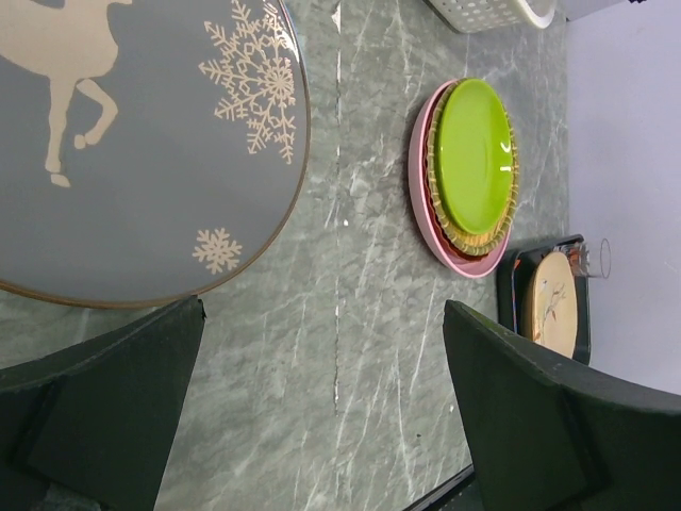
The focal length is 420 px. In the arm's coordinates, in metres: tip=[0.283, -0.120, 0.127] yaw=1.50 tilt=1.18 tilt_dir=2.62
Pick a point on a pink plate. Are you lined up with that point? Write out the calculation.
Pink plate: at (469, 268)
Spot straight below the gripper: (177, 303)
Gap right in the image ≈ 0.292 m
Gap up in the image ≈ 0.037 m
Image right, in the arm's axes = (cos(yaw), sin(yaw)) = (cos(1.50), sin(1.50)) = (0.071, 0.997)
Image up, in the arm's axes = (-sin(yaw), cos(yaw)) = (-0.997, 0.071)
Move = gap right × image right + gap up × image up = 0.292 × (0.071, 0.997) + 0.037 × (-0.997, 0.071) = (-0.016, 0.294) m
Goal = tip + move = (0.283, -0.120) + (-0.016, 0.294) = (0.267, 0.174) m
Length of the move = √((-0.016)² + 0.294²) = 0.294 m
Lined up (within 0.02 m)? 0.294 ≥ 0.02, so no
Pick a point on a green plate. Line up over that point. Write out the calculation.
Green plate: at (474, 162)
Spot straight below the gripper: (177, 303)
Gap right in the image ≈ 0.283 m
Gap up in the image ≈ 0.143 m
Image right, in the arm's axes = (cos(yaw), sin(yaw)) = (cos(1.50), sin(1.50)) = (0.071, 0.997)
Image up, in the arm's axes = (-sin(yaw), cos(yaw)) = (-0.997, 0.071)
Move = gap right × image right + gap up × image up = 0.283 × (0.071, 0.997) + 0.143 × (-0.997, 0.071) = (-0.122, 0.292) m
Goal = tip + move = (0.283, -0.120) + (-0.122, 0.292) = (0.161, 0.172) m
Length of the move = √((-0.122)² + 0.292²) = 0.316 m
Already lined up (within 0.02 m)? 0.316 ≥ 0.02, so no
